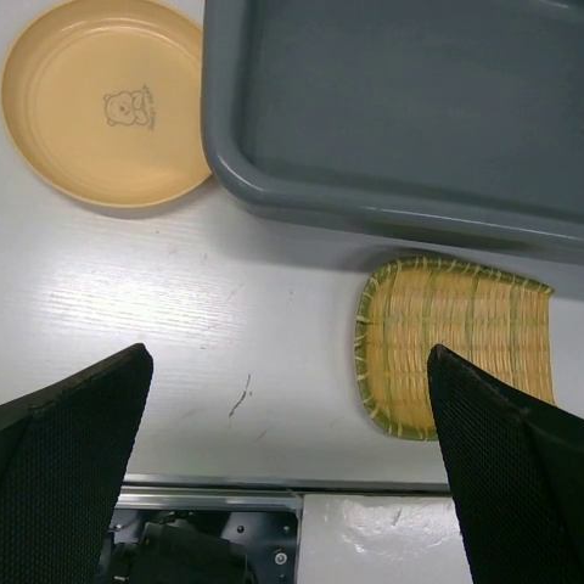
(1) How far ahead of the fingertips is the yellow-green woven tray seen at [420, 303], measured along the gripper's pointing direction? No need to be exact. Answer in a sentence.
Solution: The yellow-green woven tray seen at [420, 303] lies ahead of the gripper tips, along the gripper axis, by 204 mm.
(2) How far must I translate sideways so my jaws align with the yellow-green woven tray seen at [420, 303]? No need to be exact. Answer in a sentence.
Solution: In the left-right direction, the yellow-green woven tray seen at [420, 303] is displaced from the claw by 114 mm to the right.
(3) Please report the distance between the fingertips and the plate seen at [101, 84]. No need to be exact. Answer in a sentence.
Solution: The straight-line distance between the gripper tips and the plate seen at [101, 84] is 389 mm.
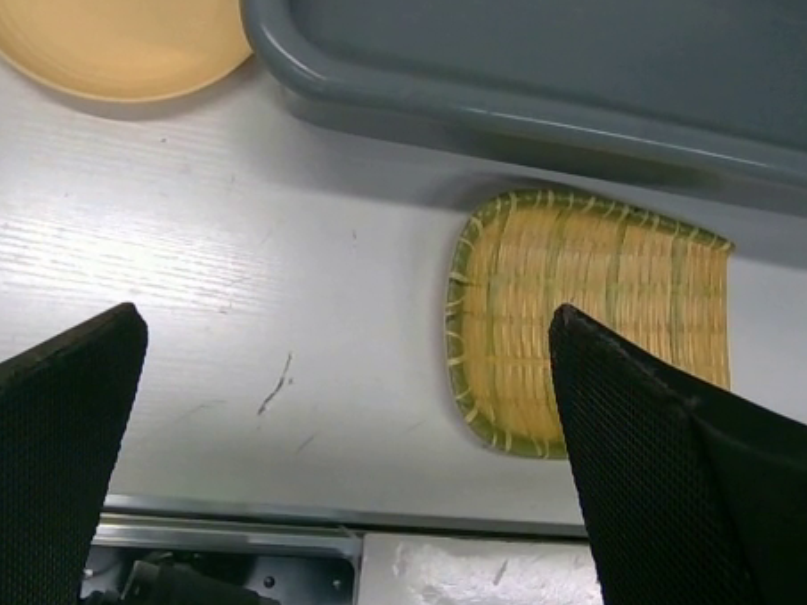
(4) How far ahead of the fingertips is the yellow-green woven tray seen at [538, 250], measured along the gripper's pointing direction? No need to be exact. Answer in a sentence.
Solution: The yellow-green woven tray seen at [538, 250] lies ahead of the gripper tips, along the gripper axis, by 203 mm.
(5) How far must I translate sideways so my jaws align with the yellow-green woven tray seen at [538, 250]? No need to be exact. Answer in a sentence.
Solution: In the left-right direction, the yellow-green woven tray seen at [538, 250] is displaced from the claw by 114 mm to the right.
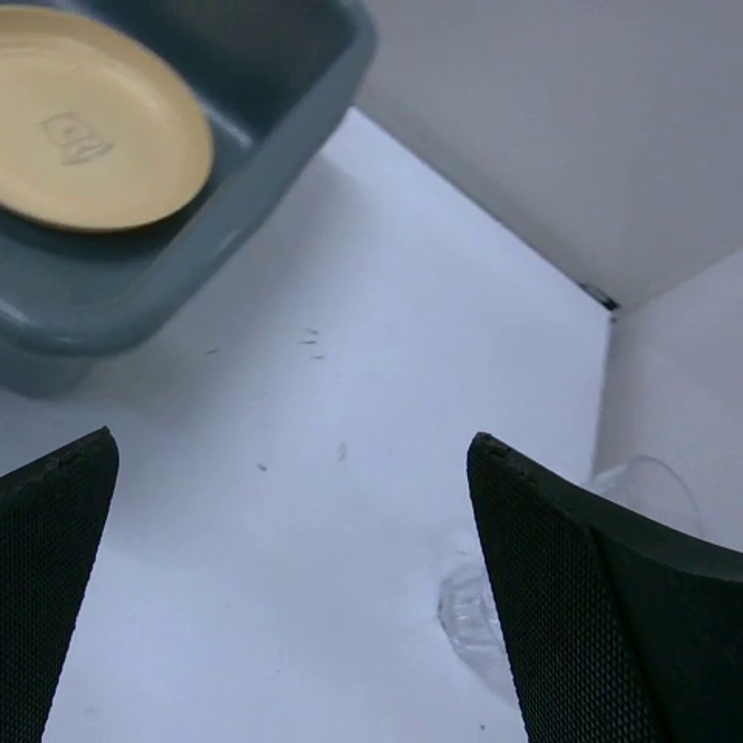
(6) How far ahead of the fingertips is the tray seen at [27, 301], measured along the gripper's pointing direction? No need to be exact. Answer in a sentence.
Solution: The tray seen at [27, 301] lies ahead of the gripper tips, along the gripper axis, by 91 mm.
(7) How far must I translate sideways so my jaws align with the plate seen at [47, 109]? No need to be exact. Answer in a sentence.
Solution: In the left-right direction, the plate seen at [47, 109] is displaced from the claw by 185 mm to the left.
